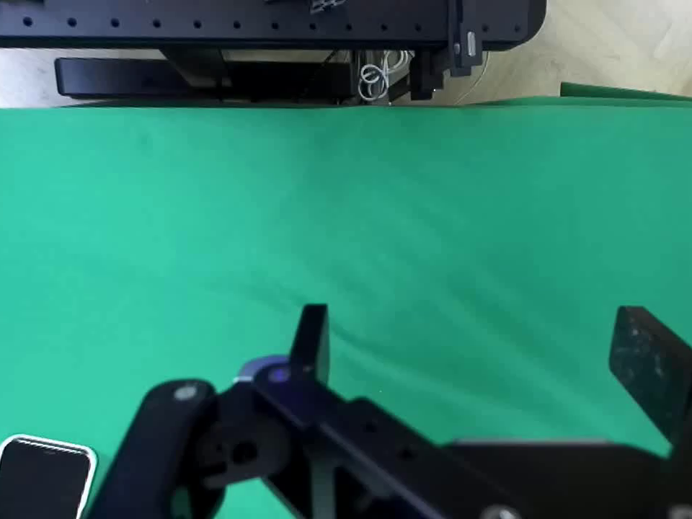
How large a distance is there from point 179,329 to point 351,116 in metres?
0.237

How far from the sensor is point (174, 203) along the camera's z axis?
0.447 meters

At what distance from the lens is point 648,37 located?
1.299 m

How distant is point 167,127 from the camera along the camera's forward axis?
1.431 ft

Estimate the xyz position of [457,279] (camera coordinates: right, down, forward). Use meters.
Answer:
(0.106, 0.019, 0.498)

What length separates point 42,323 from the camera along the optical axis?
1.467ft

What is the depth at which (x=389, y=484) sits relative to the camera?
79 millimetres

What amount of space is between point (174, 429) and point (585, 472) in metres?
0.072

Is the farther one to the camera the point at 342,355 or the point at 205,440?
the point at 342,355

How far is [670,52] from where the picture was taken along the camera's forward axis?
1.314 m

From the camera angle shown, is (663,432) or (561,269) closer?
(663,432)

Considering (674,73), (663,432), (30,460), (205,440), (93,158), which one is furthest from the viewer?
(674,73)

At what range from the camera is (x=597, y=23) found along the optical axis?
127.2cm

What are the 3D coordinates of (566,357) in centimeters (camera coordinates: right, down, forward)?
(22.7, 10.1, 53.2)

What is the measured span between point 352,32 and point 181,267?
0.804ft

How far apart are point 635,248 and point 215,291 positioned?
41.4cm

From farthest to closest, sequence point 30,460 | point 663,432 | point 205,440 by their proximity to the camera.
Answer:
point 30,460 > point 663,432 > point 205,440

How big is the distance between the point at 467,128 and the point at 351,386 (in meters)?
0.262

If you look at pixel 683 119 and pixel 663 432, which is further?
pixel 683 119

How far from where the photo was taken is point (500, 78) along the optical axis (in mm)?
1251

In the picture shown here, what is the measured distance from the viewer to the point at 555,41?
1.262 meters

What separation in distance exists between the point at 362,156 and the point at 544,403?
315 mm

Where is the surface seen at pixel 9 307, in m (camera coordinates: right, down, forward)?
(-0.271, 0.039, 0.441)
